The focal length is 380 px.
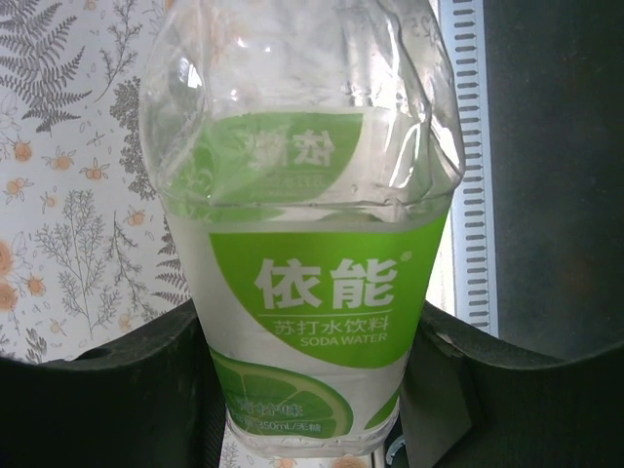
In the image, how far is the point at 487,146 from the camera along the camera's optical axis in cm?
36.2

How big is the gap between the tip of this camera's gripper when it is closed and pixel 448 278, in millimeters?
264

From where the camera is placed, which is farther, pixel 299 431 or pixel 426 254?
pixel 299 431

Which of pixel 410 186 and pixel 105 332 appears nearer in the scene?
pixel 410 186

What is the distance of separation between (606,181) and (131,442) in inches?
17.22

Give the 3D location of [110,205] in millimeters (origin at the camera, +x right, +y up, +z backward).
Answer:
(-201, 30, -386)

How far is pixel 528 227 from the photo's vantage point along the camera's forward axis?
14.40 inches

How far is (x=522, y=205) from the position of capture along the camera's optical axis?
36.4 cm

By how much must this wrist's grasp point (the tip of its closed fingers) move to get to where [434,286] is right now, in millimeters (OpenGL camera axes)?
(123, -32, -227)

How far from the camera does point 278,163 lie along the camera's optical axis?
2.59 inches

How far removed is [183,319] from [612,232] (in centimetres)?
41.7

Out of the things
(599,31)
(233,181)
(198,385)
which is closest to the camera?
(233,181)

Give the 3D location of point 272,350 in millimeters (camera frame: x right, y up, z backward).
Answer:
(-7, -24, -79)

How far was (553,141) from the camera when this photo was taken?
14.09 inches

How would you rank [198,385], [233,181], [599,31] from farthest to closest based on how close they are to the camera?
[599,31], [198,385], [233,181]

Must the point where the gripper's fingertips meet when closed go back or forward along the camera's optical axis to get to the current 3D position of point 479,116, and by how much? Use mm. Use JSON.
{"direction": "forward", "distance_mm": 210}

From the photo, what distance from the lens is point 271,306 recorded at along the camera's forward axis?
0.071 metres

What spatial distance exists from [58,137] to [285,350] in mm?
411

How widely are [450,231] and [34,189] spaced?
0.423 metres

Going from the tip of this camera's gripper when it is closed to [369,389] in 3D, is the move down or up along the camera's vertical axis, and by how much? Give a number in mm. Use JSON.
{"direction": "down", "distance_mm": 18}

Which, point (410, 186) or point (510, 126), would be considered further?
point (510, 126)

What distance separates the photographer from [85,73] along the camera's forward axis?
376 mm

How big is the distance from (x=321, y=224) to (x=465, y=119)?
0.350m

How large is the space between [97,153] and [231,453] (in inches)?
13.41

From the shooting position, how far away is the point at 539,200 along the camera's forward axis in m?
0.363

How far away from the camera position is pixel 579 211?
0.362 meters

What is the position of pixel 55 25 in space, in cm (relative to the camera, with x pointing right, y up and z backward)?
(-25.1, 20.7, -37.4)
